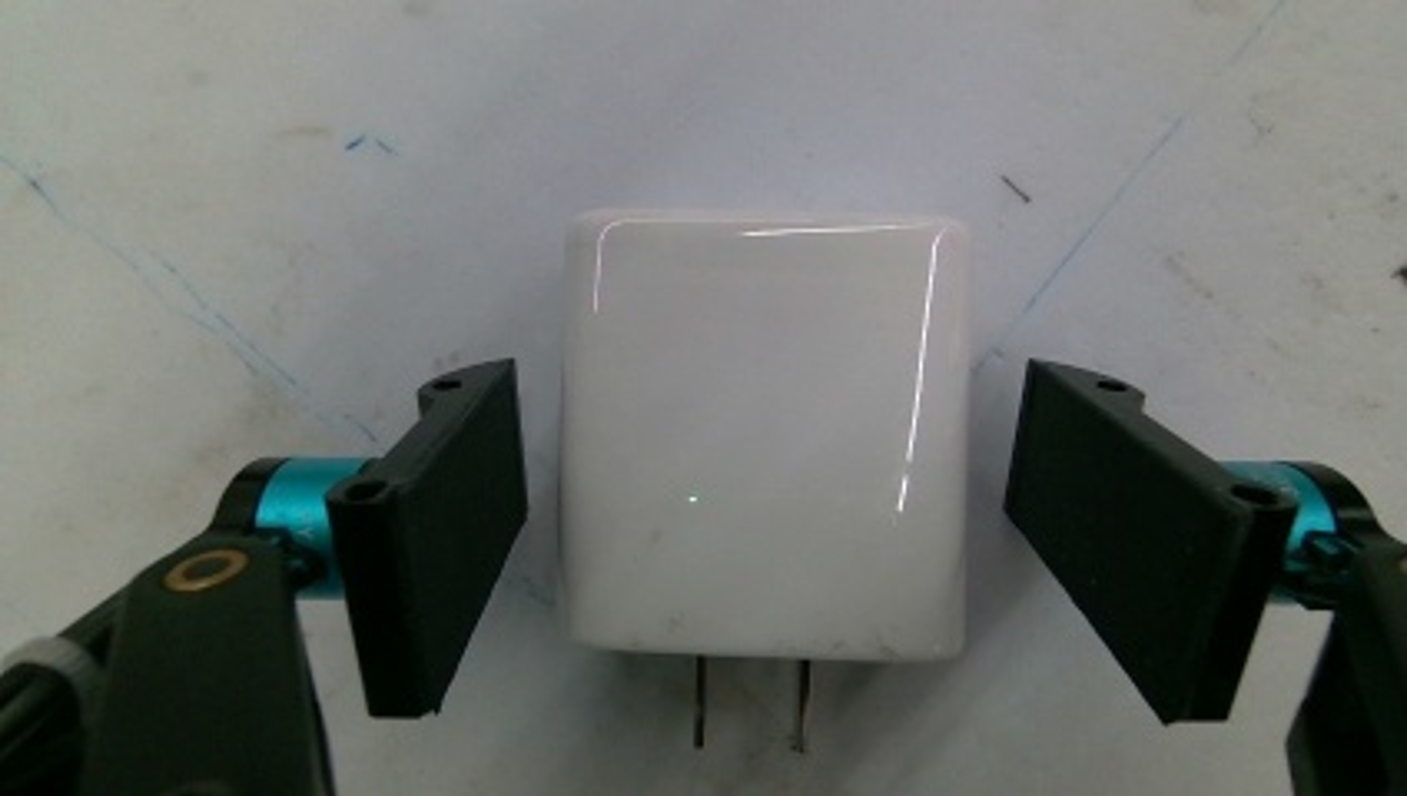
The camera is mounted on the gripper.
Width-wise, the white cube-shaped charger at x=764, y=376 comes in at 4 cm.
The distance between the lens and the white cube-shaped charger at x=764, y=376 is 8 cm.
